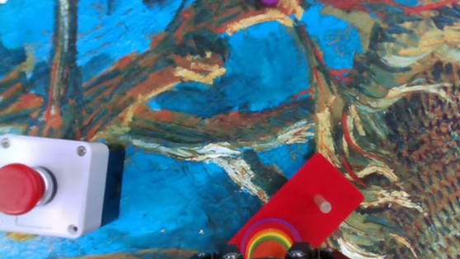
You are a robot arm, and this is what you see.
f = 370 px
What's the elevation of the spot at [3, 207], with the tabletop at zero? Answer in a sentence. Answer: It's 9.6 centimetres up.
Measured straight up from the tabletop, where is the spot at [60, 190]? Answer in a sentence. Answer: It's 6.6 centimetres up.
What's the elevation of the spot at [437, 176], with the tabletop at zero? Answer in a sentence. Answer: It's 0.0 centimetres up.
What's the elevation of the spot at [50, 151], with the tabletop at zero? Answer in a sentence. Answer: Its height is 6.6 centimetres.
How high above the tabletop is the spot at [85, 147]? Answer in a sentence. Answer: It's 6.4 centimetres up.
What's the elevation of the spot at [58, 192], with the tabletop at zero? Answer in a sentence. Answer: Its height is 6.6 centimetres.
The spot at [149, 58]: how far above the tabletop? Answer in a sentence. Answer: Its height is 0.0 centimetres.
